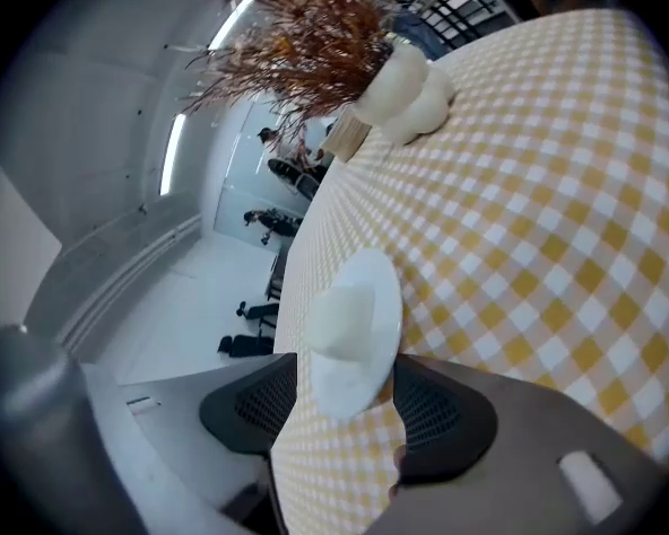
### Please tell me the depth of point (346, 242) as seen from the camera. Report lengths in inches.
10.2 in.

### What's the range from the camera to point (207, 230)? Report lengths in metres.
3.337 m.

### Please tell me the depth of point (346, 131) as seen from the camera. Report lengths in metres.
0.348 m.

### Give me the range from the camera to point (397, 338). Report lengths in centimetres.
9.8 cm.

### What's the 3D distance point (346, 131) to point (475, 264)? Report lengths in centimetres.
42.7 cm.

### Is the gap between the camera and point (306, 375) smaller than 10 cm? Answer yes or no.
No.

